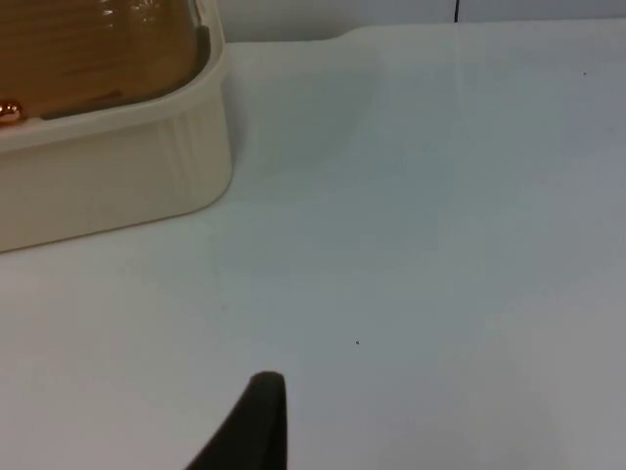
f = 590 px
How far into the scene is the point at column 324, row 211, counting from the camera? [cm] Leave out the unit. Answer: 53.8
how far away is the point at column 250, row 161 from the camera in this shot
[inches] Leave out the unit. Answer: 23.3
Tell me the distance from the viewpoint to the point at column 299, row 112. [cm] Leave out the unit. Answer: 64.1
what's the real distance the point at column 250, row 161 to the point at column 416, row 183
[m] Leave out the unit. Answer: 0.164
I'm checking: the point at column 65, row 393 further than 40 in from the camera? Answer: no
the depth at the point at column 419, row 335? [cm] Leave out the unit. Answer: 44.3
